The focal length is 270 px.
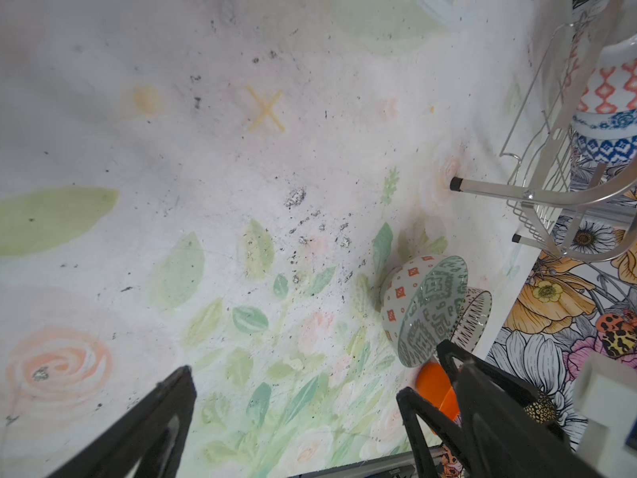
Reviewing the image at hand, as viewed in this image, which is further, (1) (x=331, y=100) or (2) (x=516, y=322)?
(2) (x=516, y=322)

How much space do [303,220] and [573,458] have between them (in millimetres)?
177

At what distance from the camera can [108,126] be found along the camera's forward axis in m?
0.13

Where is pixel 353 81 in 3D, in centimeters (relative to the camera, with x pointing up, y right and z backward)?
(11.0, 2.6, -19.7)

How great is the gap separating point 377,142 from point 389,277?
0.14 meters

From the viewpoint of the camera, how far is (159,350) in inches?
6.99

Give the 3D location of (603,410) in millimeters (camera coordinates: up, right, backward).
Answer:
(-91, 162, -150)

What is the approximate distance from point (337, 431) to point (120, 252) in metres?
0.33

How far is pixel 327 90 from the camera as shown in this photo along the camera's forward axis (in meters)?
0.19

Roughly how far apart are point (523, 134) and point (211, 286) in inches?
19.10

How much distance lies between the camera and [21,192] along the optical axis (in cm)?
11.9

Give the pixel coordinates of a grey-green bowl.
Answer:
(425,306)

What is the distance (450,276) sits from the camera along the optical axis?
0.30 m

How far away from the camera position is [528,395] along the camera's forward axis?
0.22 metres

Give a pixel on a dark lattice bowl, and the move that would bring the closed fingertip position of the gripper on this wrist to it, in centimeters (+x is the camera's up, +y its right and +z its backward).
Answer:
(477, 315), offset (-5.6, 23.2, -29.5)

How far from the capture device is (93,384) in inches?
6.36

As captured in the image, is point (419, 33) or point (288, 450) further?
point (288, 450)

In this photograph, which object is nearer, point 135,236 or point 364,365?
point 135,236

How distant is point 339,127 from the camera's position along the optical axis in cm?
20.2
